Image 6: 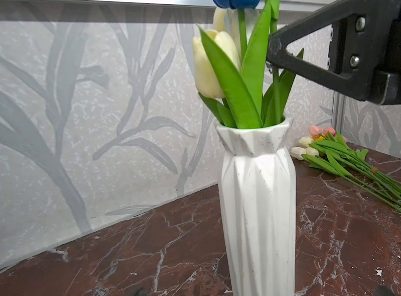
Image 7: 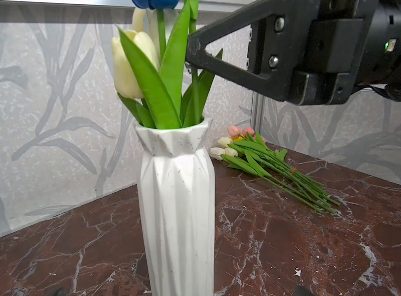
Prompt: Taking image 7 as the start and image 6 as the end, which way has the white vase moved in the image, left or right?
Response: Right

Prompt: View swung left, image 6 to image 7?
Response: No

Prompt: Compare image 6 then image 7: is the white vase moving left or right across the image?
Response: Left

